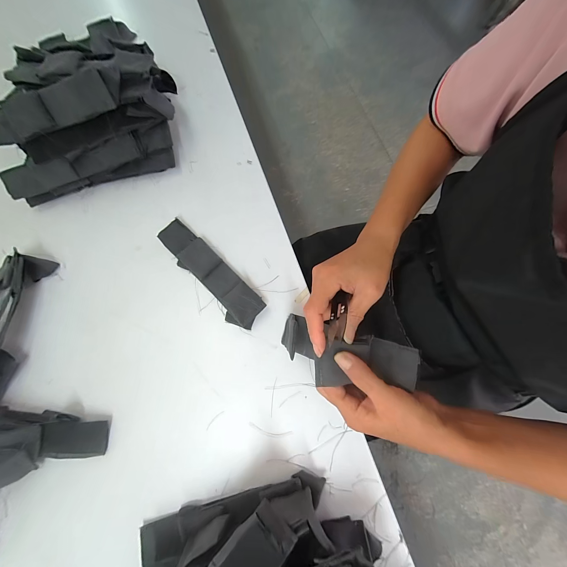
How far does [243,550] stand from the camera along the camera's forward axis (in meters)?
0.226

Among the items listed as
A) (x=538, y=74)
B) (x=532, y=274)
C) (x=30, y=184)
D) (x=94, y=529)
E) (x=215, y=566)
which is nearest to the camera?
(x=532, y=274)

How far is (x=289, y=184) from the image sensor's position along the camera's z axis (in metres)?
1.309

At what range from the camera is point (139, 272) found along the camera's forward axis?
394 millimetres

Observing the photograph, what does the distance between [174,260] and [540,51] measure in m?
0.429

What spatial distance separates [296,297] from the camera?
0.378 m

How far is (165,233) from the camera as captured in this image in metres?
0.392

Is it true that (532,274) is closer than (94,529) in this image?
Yes

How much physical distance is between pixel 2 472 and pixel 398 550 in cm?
47.1

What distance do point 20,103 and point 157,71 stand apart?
193 mm

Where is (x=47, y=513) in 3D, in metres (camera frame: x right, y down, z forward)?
(-0.290, 0.282, 0.309)

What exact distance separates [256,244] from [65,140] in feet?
1.035

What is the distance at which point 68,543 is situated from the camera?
29.9cm

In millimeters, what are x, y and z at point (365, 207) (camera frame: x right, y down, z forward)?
(415, -383, 1267)

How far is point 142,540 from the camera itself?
29.8 centimetres

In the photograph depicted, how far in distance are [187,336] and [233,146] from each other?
33.6 cm

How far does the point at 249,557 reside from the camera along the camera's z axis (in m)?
0.223

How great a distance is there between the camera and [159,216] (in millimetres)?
411

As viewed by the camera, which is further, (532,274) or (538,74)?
(538,74)

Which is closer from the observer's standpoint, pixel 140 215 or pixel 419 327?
pixel 419 327

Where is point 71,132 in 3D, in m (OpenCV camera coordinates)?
(-0.308, -0.220, 0.366)

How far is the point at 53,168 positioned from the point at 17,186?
65mm

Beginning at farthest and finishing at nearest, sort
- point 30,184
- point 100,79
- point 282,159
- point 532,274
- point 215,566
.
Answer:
point 282,159 > point 30,184 > point 100,79 > point 215,566 > point 532,274
